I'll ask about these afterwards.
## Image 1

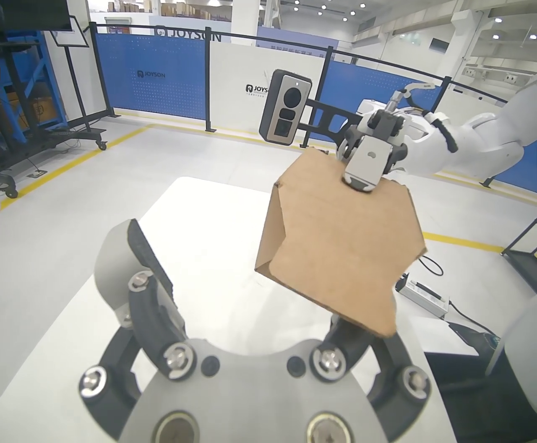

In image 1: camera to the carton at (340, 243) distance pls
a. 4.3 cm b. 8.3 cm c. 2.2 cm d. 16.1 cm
b
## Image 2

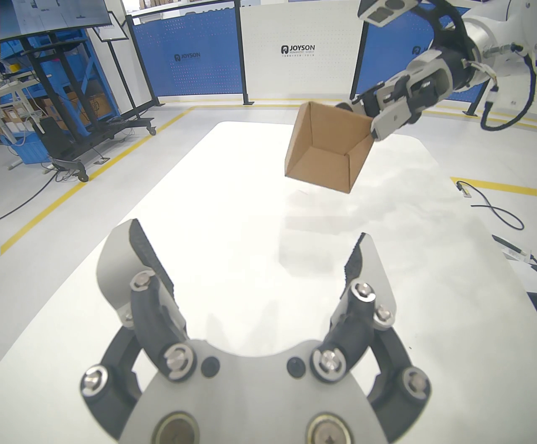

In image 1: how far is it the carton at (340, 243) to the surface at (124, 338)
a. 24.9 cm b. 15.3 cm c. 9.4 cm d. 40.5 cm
c
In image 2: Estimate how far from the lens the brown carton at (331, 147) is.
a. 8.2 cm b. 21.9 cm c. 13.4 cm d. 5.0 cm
b
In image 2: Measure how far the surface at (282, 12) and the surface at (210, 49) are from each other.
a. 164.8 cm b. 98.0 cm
b
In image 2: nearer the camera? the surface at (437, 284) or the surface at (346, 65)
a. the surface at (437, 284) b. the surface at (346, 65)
a
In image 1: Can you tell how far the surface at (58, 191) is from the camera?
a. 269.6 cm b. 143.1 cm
b
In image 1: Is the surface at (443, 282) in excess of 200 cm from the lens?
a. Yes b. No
b
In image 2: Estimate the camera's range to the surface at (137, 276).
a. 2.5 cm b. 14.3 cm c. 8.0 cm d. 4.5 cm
c
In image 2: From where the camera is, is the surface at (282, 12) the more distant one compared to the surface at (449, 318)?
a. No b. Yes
b
